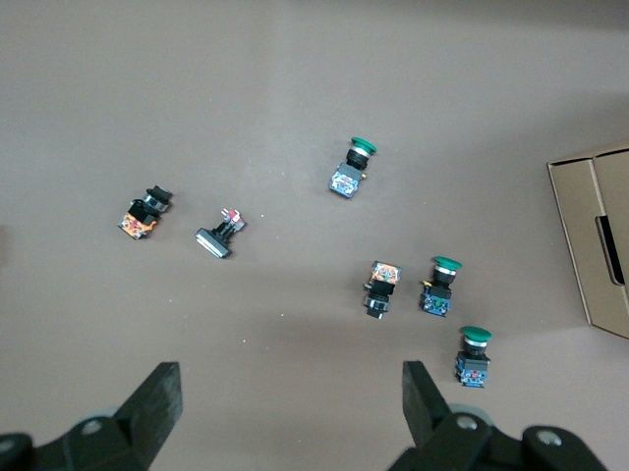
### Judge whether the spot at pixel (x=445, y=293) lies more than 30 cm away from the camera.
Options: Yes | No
Yes

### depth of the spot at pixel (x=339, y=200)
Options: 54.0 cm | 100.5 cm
54.0 cm

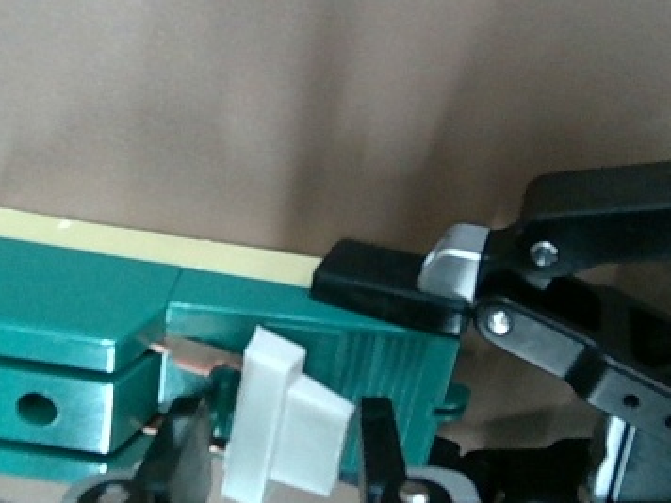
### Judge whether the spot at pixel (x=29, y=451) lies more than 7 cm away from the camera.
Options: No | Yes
Yes

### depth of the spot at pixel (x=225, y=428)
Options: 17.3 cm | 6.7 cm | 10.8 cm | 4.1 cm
17.3 cm

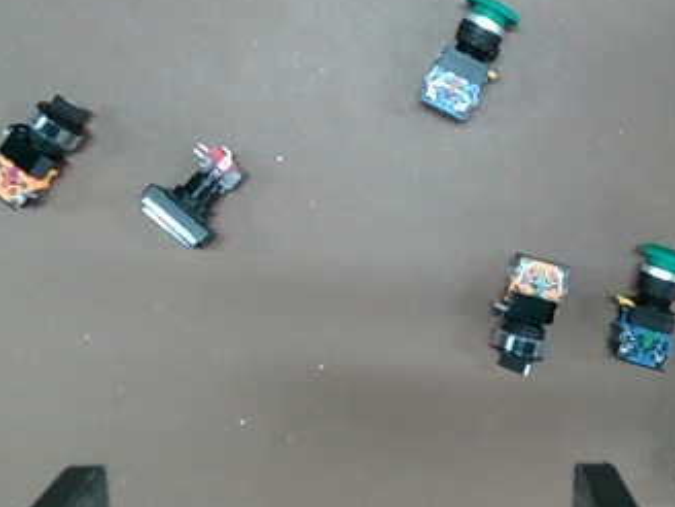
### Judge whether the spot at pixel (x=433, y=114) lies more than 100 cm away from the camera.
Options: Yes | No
No

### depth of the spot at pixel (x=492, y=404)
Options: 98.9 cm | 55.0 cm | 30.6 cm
55.0 cm

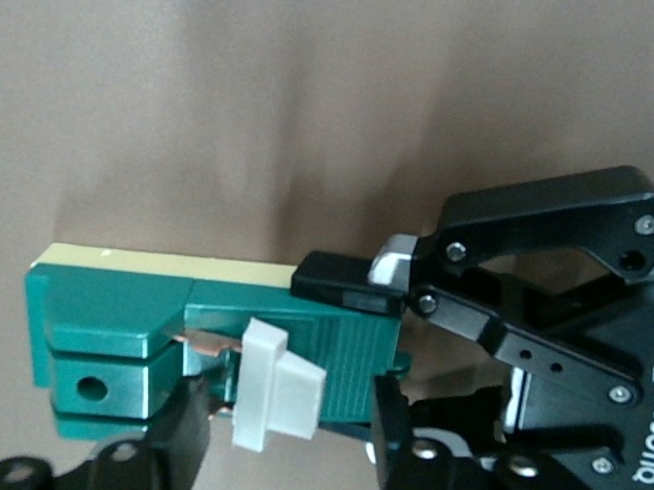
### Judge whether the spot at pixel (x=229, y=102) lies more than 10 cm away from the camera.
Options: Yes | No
Yes

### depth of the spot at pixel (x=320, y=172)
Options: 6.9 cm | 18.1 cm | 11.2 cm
18.1 cm

